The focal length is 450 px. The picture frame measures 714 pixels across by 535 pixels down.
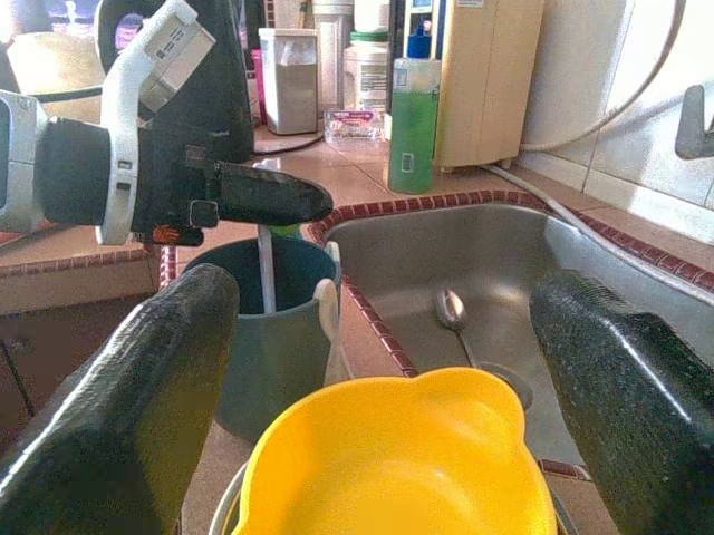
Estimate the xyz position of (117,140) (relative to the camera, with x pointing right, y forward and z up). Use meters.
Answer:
(-0.105, 0.194, 0.052)

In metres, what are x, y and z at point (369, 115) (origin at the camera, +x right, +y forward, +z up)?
(0.022, 0.845, 0.275)

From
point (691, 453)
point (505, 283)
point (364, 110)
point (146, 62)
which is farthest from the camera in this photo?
point (364, 110)

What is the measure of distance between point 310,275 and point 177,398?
0.194 m

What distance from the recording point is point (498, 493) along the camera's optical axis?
174 millimetres

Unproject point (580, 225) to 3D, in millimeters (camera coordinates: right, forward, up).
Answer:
(263, 528, 42)

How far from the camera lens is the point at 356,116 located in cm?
84.2

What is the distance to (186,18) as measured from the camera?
0.205 m

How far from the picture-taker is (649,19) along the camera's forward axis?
509 millimetres

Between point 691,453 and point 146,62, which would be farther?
point 146,62

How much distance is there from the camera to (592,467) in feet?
0.253

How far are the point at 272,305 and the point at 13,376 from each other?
27.86 inches

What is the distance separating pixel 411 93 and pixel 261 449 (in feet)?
1.599

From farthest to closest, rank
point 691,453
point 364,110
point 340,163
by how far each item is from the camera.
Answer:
point 364,110
point 340,163
point 691,453

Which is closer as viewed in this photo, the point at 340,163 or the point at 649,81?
the point at 649,81

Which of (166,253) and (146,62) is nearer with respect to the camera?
(146,62)

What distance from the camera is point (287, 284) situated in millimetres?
270

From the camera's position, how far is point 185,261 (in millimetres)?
435

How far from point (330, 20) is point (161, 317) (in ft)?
3.462

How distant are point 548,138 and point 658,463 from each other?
2.256ft

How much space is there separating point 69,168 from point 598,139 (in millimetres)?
609

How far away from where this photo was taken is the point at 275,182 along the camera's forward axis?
23.6 cm

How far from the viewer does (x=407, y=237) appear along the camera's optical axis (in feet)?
1.950
